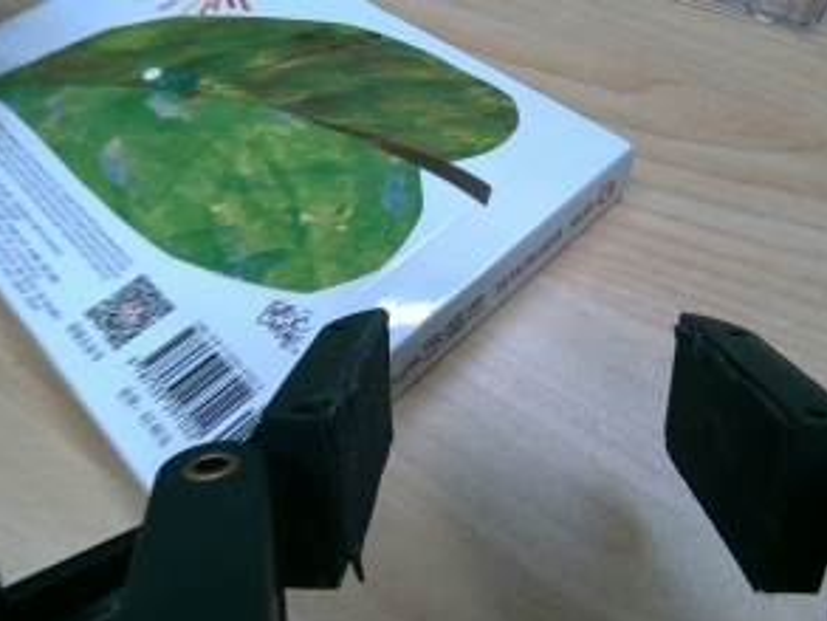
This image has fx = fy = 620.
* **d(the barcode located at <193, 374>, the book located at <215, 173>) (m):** 0.062
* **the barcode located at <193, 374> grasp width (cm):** 1.4
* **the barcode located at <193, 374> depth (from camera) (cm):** 10.9
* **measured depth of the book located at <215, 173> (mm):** 148
